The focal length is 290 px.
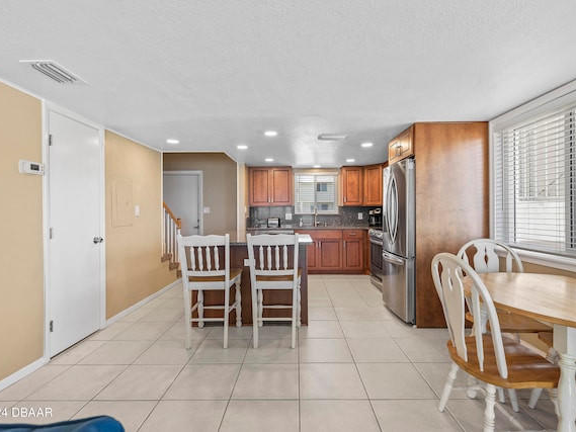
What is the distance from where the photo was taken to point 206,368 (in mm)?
2397

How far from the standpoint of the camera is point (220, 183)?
612 centimetres

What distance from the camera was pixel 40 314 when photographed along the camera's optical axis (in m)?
2.49

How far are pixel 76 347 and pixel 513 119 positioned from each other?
15.4 feet

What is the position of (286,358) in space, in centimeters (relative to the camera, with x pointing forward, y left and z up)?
(253, 1, -123)

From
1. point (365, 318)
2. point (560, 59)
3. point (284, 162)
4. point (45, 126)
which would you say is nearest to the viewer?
point (560, 59)

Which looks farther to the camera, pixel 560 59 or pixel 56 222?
pixel 56 222

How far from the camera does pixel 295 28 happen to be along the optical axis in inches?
61.9

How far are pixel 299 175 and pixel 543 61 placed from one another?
182 inches

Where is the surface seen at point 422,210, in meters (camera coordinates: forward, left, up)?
(3.17, -1.47, 0.05)

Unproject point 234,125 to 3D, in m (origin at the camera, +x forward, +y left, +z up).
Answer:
(3.33, 0.60, 1.01)

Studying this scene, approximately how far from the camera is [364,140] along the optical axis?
3944mm

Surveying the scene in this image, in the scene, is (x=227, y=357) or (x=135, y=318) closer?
(x=227, y=357)

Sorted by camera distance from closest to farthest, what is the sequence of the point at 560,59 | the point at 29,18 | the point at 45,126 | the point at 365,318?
1. the point at 29,18
2. the point at 560,59
3. the point at 45,126
4. the point at 365,318

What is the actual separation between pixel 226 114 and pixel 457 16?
2100mm

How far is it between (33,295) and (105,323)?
102cm

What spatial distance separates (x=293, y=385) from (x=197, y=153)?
5086mm

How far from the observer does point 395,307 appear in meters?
3.50

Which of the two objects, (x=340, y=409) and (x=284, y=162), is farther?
(x=284, y=162)

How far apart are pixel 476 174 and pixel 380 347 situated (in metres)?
2.09

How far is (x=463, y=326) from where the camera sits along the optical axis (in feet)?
5.04

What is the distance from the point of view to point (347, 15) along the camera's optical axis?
1463mm

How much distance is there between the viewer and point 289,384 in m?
2.14
